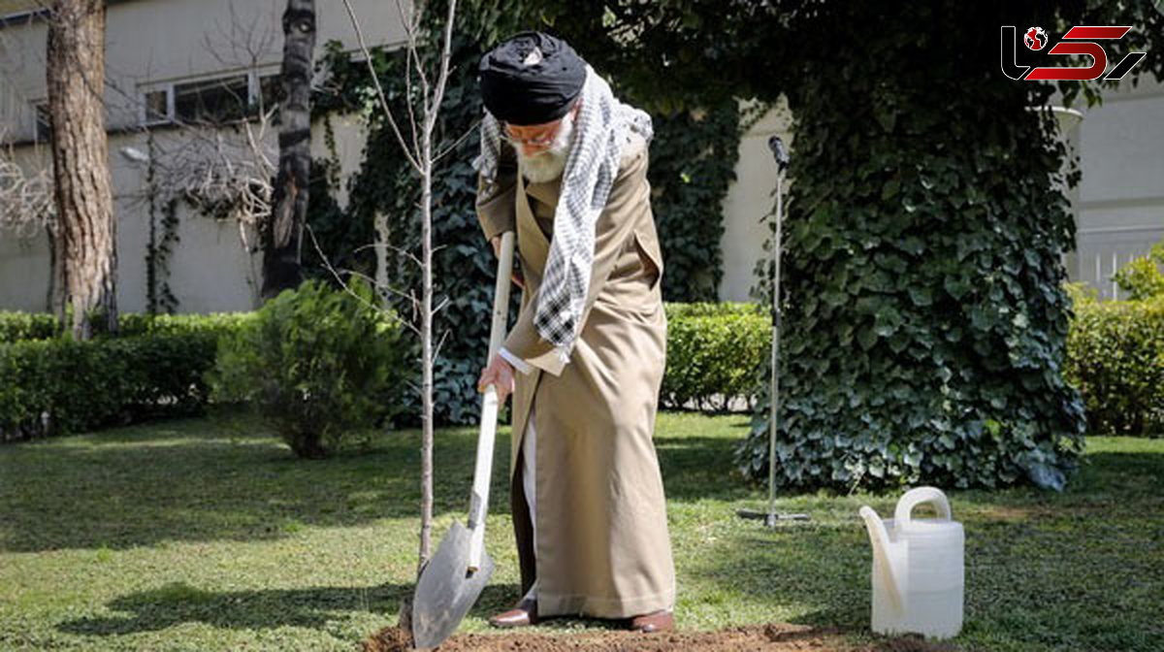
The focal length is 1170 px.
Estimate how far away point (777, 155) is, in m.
5.781
